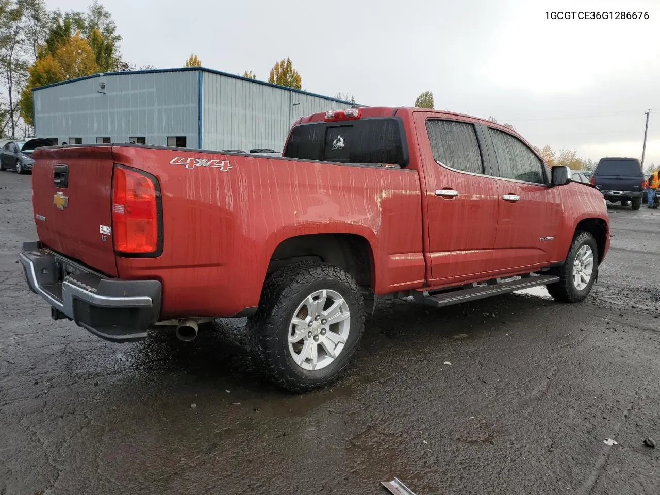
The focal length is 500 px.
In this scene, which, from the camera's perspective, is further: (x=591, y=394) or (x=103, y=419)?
(x=591, y=394)

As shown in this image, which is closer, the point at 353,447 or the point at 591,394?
the point at 353,447

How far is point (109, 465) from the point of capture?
245 centimetres

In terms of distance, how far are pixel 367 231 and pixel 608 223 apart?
13.5 ft

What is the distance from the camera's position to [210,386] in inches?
132

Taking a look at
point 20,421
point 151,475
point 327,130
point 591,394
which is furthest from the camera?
point 327,130

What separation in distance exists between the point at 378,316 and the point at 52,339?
3037mm

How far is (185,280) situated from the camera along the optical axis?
2691mm

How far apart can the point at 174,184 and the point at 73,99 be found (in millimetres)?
31528

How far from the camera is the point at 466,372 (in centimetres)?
377

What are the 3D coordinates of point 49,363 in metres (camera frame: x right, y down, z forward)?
(-2.06, 0.85, 3.64)

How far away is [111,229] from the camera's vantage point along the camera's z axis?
2.57 metres

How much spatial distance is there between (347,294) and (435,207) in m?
1.13

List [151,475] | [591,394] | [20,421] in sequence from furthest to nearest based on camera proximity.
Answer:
[591,394]
[20,421]
[151,475]

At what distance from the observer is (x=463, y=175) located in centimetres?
425

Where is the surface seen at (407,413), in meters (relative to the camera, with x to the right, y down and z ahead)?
(0.48, 1.03, 3.08)

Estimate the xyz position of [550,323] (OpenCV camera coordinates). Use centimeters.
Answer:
(228, 79, 512)

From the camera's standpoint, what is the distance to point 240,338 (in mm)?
4316

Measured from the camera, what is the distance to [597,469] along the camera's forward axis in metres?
2.54

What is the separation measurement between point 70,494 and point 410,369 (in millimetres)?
2377

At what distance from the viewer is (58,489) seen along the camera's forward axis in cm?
226

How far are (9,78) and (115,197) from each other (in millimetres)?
60701

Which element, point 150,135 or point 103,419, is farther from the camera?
point 150,135
